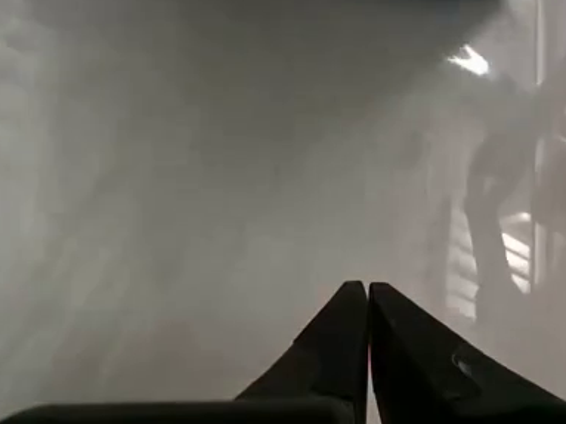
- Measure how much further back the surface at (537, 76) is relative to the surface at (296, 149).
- 3.4 in.
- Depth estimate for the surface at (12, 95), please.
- 4.8 in.
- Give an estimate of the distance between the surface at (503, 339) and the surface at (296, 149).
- 4.4 in.
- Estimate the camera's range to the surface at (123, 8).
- 5.6 in.
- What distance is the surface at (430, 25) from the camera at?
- 8.3 in.
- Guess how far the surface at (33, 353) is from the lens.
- 4.3 in.
